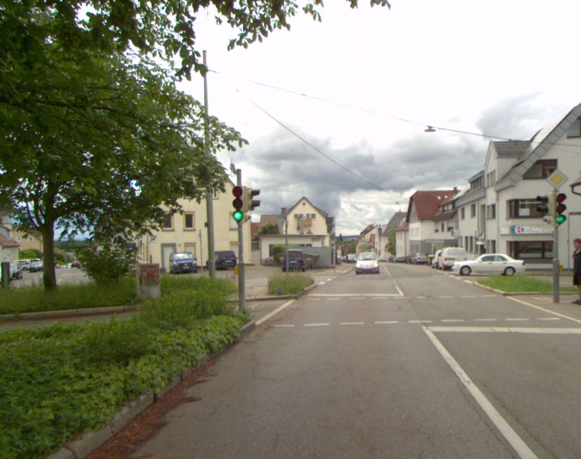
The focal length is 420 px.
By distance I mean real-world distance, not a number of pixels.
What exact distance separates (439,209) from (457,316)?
69453 millimetres

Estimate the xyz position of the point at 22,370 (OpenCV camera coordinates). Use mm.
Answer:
(-2942, 1584, 5086)

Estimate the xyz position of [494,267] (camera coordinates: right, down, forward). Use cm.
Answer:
(1298, 243, 2521)

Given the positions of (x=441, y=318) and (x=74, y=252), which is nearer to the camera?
(x=441, y=318)

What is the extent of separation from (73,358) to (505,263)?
25424mm

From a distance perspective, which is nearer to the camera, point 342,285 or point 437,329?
point 437,329

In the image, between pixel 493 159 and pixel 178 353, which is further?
pixel 493 159

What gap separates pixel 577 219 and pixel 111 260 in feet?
94.4

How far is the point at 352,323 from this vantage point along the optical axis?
9.09 m

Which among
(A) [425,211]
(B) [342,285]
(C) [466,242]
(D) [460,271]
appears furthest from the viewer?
(A) [425,211]

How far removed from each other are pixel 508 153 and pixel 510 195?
5.12 metres

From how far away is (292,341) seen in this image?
7561mm

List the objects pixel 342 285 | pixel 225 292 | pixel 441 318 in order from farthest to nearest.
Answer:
1. pixel 342 285
2. pixel 225 292
3. pixel 441 318

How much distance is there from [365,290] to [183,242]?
3022 cm

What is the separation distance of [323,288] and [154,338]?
38.8 ft

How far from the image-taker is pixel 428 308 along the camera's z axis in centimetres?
1111

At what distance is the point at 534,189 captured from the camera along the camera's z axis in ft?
92.7

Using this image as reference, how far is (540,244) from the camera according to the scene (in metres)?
31.6

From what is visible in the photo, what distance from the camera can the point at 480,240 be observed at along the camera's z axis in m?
36.8

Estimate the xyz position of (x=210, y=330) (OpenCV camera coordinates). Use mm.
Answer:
(-1174, 1571, 6678)

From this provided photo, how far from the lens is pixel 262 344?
7.43 metres

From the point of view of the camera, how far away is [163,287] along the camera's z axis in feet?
42.0

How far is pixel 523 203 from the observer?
2882 centimetres
